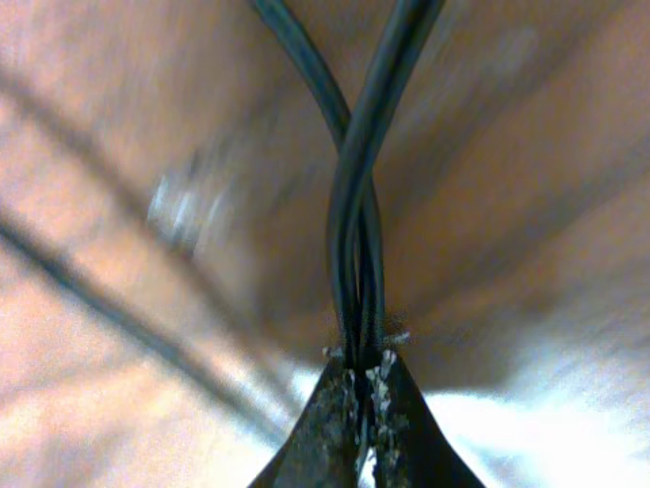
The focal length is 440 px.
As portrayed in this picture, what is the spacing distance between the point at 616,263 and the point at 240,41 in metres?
0.08

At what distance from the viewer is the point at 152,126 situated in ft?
0.30

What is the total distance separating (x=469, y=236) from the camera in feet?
0.27

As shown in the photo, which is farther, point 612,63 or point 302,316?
point 302,316

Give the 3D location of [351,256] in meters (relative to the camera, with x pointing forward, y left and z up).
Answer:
(0.088, -0.005, -0.003)

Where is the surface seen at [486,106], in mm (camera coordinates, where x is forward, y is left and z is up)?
(76, -29, 24)

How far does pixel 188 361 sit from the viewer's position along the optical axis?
0.348ft

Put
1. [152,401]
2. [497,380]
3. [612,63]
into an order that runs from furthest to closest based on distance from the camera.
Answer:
1. [152,401]
2. [497,380]
3. [612,63]

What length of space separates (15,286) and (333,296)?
0.08 metres

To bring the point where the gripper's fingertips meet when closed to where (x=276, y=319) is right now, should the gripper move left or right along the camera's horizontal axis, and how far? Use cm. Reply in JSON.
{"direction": "left", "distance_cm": 1.8}

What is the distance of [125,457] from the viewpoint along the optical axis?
120 mm

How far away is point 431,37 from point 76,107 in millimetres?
72

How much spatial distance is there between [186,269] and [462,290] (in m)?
0.06

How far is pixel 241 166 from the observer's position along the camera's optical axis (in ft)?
0.29

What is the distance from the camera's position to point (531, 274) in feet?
0.27

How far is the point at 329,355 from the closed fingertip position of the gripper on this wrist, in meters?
0.01

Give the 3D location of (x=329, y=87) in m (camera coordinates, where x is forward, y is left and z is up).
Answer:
(0.080, -0.001, 0.029)

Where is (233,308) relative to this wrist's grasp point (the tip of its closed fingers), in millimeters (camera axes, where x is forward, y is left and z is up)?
(5, 27, 20)

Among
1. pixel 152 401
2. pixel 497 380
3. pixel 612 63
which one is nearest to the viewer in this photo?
pixel 612 63

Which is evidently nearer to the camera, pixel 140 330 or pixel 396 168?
pixel 396 168

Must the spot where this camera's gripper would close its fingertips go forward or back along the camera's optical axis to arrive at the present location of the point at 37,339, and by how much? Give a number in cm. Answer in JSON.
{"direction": "forward", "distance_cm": 2.0}

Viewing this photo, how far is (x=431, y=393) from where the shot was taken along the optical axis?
94 mm

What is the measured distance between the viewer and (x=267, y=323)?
98 mm

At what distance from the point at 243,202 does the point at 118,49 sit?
0.124 feet

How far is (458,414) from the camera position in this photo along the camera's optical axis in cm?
9.4

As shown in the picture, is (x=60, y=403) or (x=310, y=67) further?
(x=60, y=403)

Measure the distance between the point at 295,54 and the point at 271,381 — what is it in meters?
0.07
